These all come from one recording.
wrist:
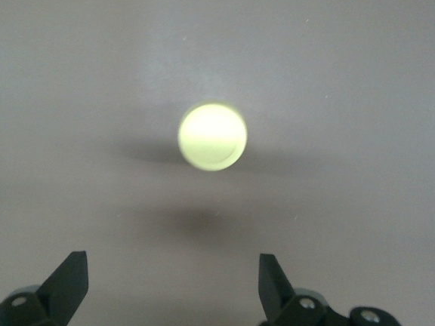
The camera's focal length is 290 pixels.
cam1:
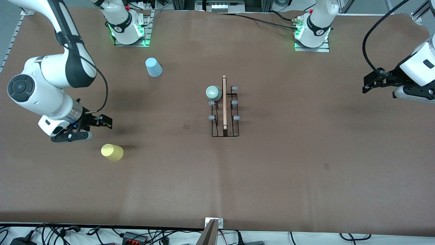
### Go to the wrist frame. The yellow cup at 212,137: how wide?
Around 5.8 cm.

